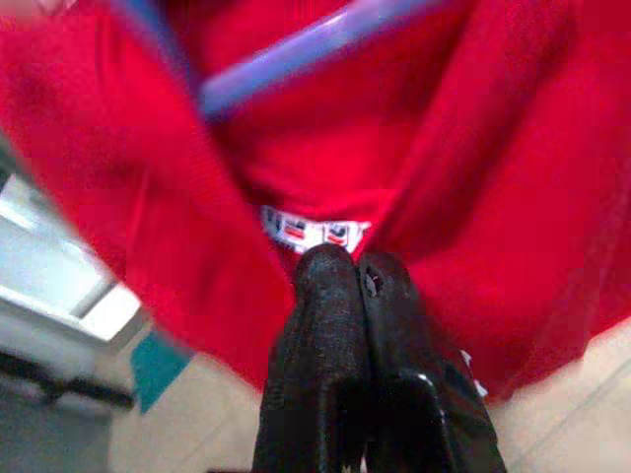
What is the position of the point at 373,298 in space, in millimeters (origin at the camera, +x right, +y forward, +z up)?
(10, 74, -11)

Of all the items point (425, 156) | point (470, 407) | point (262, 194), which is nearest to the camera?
point (470, 407)

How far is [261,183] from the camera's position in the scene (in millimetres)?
119

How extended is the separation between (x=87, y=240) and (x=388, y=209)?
10.3cm

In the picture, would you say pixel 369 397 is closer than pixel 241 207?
Yes

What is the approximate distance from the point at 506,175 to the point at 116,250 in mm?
119

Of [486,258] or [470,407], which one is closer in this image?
[470,407]

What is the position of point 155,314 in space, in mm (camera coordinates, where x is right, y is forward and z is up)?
(-54, 132, -26)

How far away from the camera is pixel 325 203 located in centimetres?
11.4

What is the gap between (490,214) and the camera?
100mm

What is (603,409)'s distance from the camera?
692 mm

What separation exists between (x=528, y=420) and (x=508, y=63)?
2.774ft

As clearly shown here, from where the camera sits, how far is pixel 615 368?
27.96 inches

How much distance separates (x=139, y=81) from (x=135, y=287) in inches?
2.60

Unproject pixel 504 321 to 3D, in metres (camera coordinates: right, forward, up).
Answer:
(0.048, 0.102, -0.022)

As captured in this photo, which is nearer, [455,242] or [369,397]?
[369,397]

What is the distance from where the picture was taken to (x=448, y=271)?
0.105 meters

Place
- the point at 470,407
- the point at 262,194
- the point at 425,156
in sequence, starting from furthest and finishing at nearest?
the point at 262,194 > the point at 425,156 > the point at 470,407

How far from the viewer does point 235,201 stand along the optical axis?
10.2cm

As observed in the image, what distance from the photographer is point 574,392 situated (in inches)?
28.59

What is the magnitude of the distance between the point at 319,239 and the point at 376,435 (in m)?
0.058

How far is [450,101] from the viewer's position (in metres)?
0.082

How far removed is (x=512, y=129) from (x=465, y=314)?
47mm
